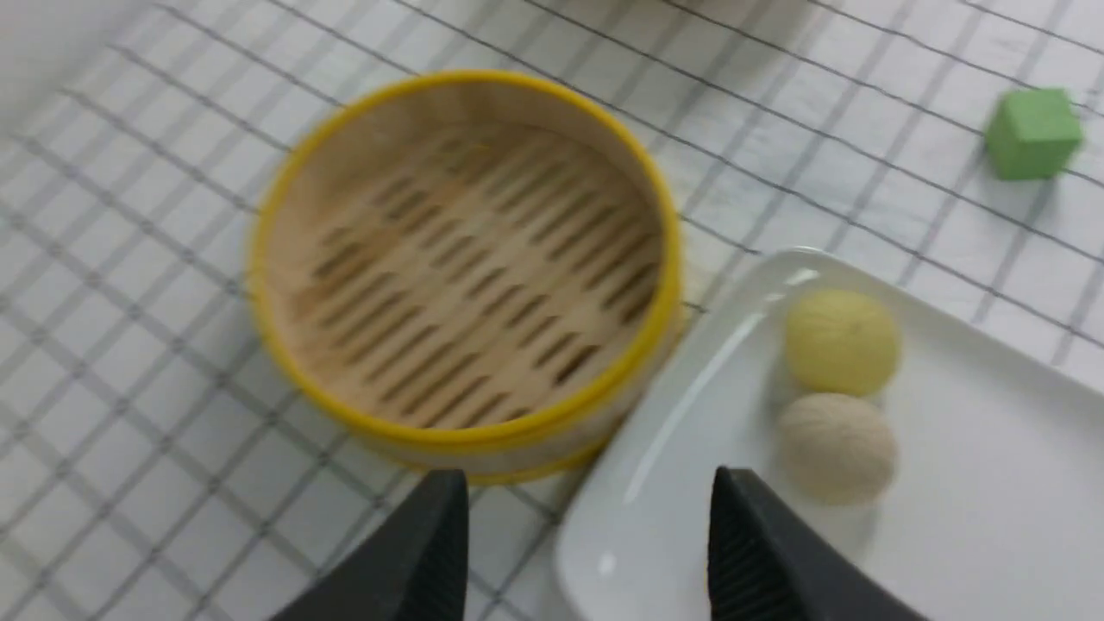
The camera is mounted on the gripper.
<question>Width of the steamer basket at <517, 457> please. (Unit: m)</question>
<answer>Maybe 0.231 meters.</answer>
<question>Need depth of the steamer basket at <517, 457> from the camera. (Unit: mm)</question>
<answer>Maybe 369 millimeters.</answer>
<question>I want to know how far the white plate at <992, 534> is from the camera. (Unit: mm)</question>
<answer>Its depth is about 356 millimeters.</answer>
